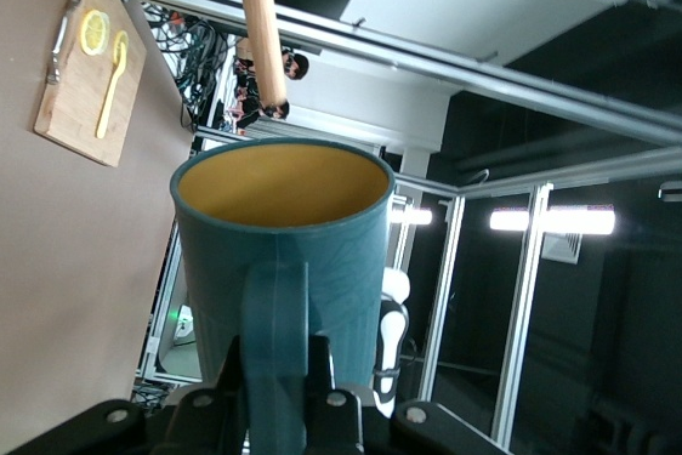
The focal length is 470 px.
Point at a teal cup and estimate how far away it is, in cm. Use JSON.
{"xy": [312, 246], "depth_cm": 13.3}
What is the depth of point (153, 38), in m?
0.988
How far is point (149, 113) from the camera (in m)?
1.111
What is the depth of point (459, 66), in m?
0.790
